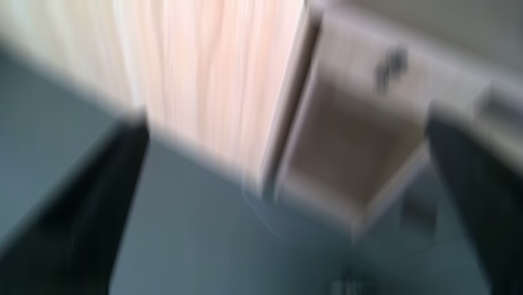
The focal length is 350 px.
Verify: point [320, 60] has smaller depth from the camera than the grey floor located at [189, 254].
yes
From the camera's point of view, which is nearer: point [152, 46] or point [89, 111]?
point [152, 46]
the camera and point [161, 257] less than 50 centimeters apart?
no
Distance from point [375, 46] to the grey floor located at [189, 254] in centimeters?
about 71.2 centimeters
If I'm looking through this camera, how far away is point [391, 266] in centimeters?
about 107.3 centimeters
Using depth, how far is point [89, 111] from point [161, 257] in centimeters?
about 55.9 centimeters
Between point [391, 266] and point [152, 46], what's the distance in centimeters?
about 90.2 centimeters
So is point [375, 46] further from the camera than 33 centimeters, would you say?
yes
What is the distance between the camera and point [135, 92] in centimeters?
about 101.9 centimeters
